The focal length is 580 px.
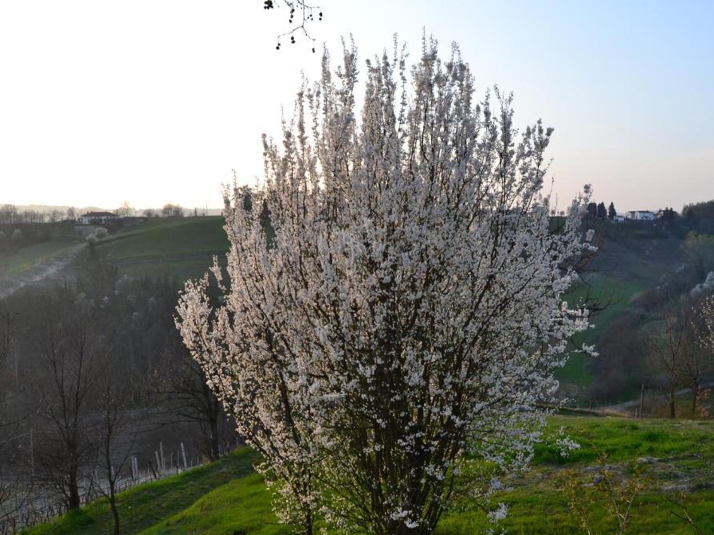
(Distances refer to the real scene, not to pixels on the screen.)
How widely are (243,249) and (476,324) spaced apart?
4485 mm

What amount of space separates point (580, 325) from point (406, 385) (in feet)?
7.03

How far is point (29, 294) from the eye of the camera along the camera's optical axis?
232 ft

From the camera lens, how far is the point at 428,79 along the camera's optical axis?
7.65 meters

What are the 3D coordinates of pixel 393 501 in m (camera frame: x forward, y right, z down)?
(6.49, 0.41, 2.61)

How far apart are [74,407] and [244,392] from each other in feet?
46.1

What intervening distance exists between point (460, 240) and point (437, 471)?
8.54ft

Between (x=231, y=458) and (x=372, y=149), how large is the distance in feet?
72.3

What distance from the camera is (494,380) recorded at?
6.62 metres

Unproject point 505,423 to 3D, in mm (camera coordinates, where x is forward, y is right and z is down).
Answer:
(7226, 1851, 1948)

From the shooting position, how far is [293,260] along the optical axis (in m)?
7.79

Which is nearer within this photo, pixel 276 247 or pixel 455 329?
pixel 455 329

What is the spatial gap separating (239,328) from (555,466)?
799cm

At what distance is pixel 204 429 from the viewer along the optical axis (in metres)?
34.5

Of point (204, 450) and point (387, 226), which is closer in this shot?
point (387, 226)

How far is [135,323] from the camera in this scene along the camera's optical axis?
68963 mm

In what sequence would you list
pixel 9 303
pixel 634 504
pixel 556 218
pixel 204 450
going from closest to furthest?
pixel 556 218 → pixel 634 504 → pixel 204 450 → pixel 9 303

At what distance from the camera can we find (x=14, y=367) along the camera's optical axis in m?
46.0

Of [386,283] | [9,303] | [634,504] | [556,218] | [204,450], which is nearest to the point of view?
[386,283]

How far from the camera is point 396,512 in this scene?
635 centimetres

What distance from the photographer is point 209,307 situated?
10.2 metres

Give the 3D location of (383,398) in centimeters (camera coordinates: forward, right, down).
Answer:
(631, 29, 142)

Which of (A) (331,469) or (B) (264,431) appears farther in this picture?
(B) (264,431)
